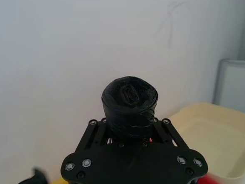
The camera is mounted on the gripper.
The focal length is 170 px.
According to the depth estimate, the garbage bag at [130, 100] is 5in from the camera.
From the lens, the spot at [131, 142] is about 5in away.
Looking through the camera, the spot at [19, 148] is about 13in away.
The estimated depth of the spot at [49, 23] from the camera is 12in.
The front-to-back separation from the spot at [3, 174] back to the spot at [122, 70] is 4in.
